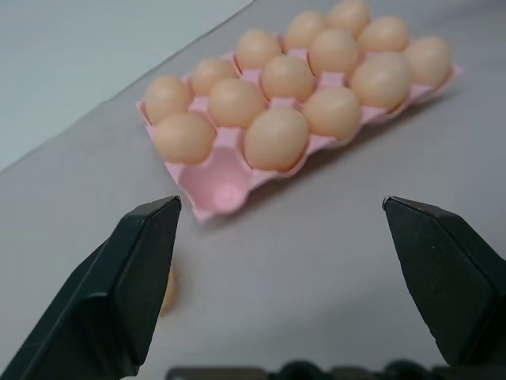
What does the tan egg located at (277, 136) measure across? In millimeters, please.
40 mm.
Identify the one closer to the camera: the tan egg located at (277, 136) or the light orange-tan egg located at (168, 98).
The tan egg.
